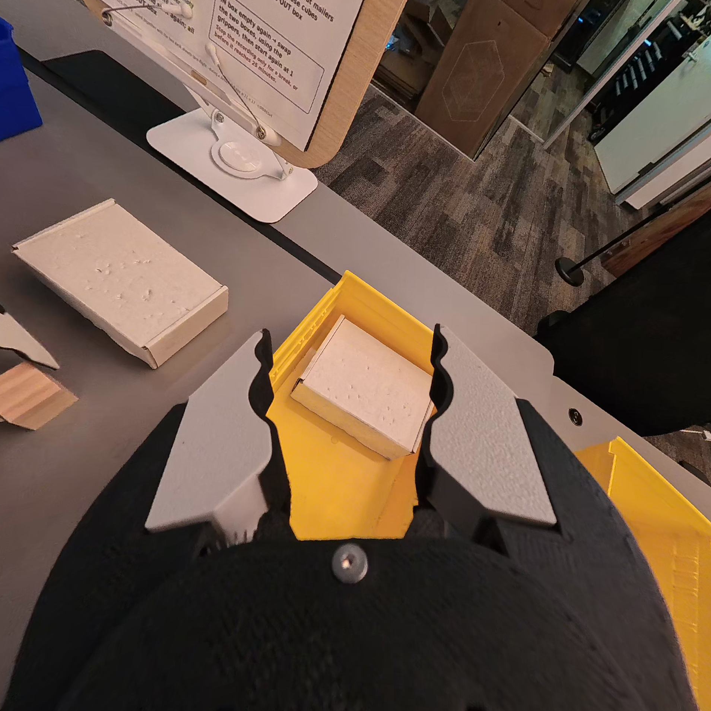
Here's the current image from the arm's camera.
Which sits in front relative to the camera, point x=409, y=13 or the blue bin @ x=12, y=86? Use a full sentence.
In this photo, of point x=409, y=13 and the blue bin @ x=12, y=86, the one closer to the camera is the blue bin @ x=12, y=86.

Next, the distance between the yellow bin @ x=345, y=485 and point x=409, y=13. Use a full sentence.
The distance from the yellow bin @ x=345, y=485 to point x=409, y=13 is 345.7 cm.

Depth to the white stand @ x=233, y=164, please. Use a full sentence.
The camera sees the white stand @ x=233, y=164 at a depth of 46.9 cm.

